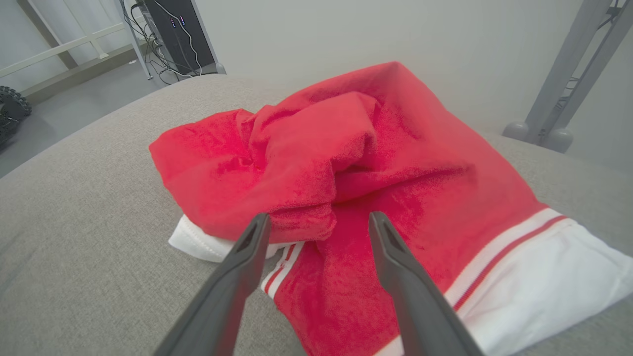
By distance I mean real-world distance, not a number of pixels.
[INFO] straight-line distance the point at (133, 148) to the point at (451, 25): 54.4 cm
[INFO] nearer the camera, the point at (451, 25) or the point at (294, 298): The point at (294, 298)
[INFO] the point at (84, 67) farther than the point at (314, 319) by: 164.6 cm
[INFO] the point at (88, 19) distance from viewpoint: 167.3 cm
